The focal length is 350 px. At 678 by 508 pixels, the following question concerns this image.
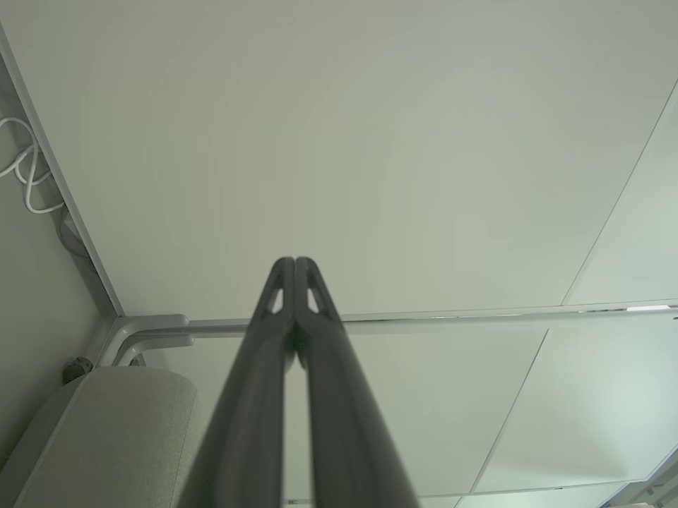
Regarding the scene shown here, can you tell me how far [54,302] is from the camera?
2.272ft

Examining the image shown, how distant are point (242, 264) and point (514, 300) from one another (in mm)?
702

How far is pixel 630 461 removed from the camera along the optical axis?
1561 mm

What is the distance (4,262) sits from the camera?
56.1cm

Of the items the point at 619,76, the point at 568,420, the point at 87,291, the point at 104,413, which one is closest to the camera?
the point at 104,413

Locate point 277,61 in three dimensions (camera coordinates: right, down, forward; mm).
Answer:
(-102, -324, 560)

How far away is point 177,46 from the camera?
1.720 feet

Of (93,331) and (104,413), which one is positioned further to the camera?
(93,331)

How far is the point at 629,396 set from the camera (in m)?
1.238

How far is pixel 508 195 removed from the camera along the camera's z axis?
0.758 meters

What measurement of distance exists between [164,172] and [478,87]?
0.603m

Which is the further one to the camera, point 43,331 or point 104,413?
point 43,331

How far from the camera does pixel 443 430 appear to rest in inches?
50.61

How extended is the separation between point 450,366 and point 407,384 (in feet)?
0.481

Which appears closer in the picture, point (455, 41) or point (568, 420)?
point (455, 41)

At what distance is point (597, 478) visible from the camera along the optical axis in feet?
5.364

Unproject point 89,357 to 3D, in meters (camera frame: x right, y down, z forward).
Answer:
(-0.624, 0.261, 0.806)

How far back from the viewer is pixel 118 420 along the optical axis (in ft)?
1.821

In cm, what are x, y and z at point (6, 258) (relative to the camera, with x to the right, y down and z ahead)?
(-61.1, 1.0, 56.5)

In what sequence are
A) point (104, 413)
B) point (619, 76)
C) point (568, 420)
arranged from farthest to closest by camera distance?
point (568, 420) > point (619, 76) > point (104, 413)

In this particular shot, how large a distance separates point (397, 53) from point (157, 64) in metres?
0.403

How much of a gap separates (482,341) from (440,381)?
0.197 meters

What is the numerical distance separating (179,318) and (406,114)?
2.372 ft
